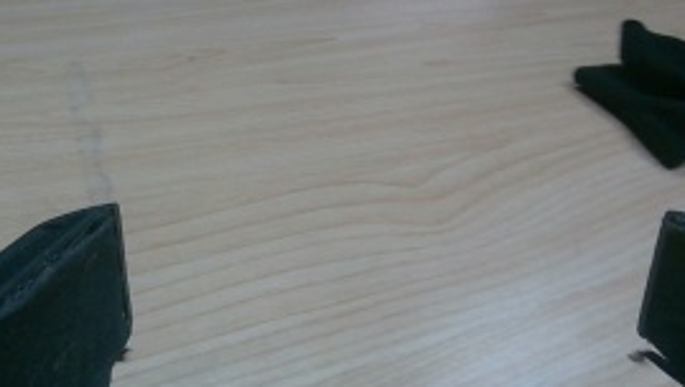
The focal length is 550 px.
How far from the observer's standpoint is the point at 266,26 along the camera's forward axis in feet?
1.218

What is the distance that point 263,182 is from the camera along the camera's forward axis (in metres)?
0.225

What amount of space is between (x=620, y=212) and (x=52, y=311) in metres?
0.213

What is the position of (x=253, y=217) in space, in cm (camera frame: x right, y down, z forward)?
(-3.3, 0.9, 20.6)

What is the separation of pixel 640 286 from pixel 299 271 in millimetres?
116

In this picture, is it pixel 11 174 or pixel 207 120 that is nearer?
pixel 11 174

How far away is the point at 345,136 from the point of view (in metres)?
0.260

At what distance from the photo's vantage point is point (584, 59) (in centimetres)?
35.5

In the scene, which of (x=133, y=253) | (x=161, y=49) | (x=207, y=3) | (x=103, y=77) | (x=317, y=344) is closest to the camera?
(x=317, y=344)

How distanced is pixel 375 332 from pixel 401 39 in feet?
0.818

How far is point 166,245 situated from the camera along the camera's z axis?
0.625ft

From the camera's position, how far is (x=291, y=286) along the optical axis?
0.178 meters

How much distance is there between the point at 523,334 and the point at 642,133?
0.155m

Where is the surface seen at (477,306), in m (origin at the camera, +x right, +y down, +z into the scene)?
(0.043, 0.036, 0.176)

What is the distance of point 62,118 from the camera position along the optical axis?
25.8cm

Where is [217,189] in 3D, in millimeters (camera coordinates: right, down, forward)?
(-50, -1, 219)

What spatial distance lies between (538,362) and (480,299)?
0.090 ft

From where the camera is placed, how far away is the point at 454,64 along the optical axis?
337 mm

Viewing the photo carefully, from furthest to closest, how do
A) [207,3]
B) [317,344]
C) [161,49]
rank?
[207,3] > [161,49] > [317,344]

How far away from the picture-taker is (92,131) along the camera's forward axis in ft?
0.819

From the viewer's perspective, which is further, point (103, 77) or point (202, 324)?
point (103, 77)

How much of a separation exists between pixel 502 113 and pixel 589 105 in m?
0.053

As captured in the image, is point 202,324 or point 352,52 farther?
point 352,52
